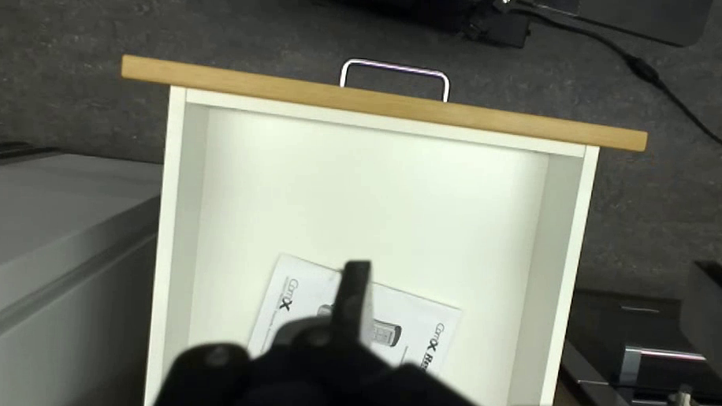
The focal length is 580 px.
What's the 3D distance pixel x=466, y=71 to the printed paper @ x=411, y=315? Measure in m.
0.848

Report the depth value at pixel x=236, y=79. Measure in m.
0.491

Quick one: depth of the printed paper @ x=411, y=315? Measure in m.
0.650

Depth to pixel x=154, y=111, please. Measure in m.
1.360

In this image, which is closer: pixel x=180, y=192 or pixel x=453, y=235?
pixel x=180, y=192

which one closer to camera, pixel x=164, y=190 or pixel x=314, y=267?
pixel x=164, y=190

